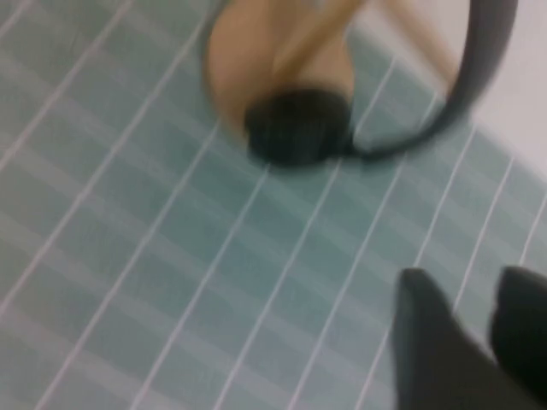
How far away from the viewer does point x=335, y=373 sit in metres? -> 0.045 meters
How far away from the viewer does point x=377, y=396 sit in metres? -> 0.045 meters
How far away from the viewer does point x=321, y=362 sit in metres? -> 0.047 meters
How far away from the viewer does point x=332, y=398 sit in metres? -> 0.046 meters
